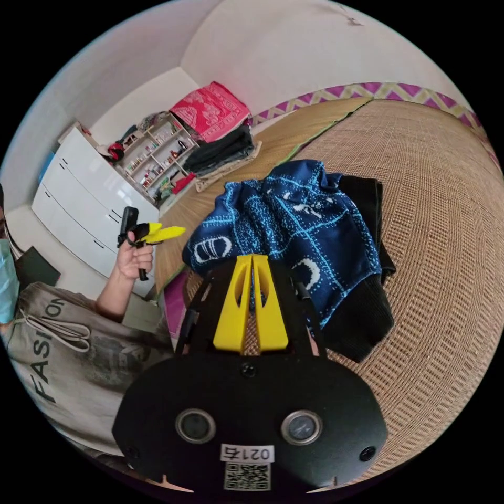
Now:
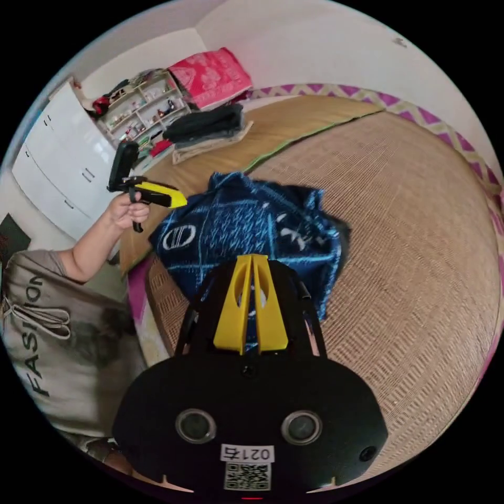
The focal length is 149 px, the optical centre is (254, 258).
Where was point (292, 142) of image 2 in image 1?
[303, 145]
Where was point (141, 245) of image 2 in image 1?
[176, 260]
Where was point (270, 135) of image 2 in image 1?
[281, 146]
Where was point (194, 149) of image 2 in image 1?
[215, 174]
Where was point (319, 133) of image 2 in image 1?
[324, 133]
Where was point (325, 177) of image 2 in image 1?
[341, 162]
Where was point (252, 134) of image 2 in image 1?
[264, 150]
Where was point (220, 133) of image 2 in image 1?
[235, 154]
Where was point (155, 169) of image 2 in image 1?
[182, 201]
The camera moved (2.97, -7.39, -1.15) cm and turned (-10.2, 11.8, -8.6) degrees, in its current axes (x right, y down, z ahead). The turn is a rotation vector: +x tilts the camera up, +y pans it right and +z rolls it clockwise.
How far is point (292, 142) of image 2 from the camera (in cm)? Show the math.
In image 1: (303, 145)
Lens distortion: too large to triangulate
Depth by eye ≈ 44.7 cm
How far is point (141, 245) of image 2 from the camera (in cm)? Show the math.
In image 1: (176, 260)
Lens distortion: too large to triangulate
Depth by eye ≈ 41.7 cm
